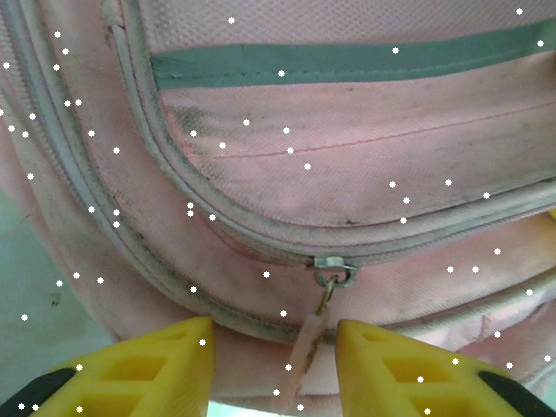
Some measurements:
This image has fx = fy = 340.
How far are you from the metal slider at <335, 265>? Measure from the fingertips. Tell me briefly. Around 2.6 cm to the metal slider at <335, 265>.
